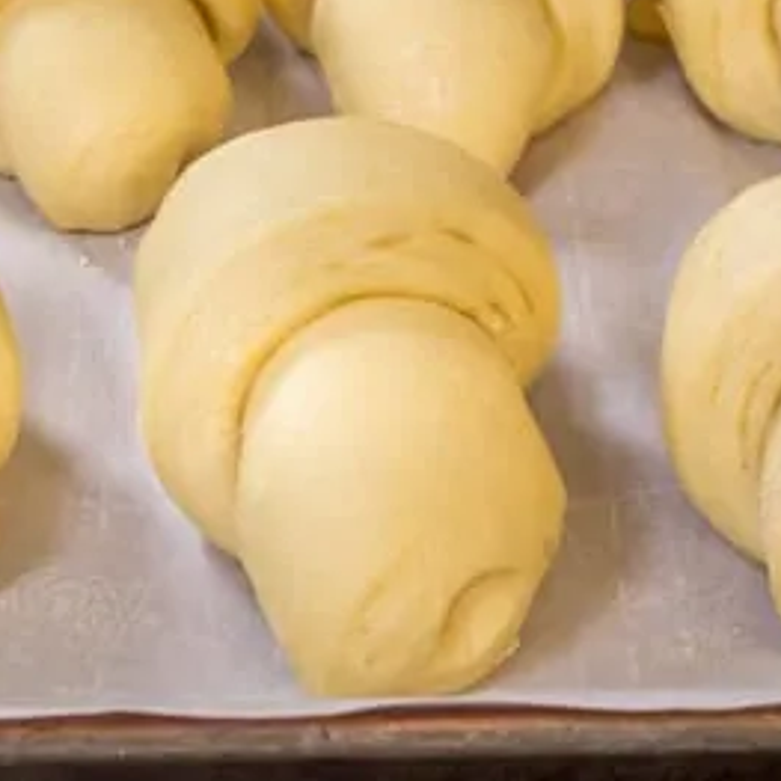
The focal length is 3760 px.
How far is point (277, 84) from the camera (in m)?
0.66
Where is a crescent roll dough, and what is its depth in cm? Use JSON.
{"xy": [354, 393], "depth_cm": 53.6}
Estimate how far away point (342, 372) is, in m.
0.54
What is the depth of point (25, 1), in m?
0.62
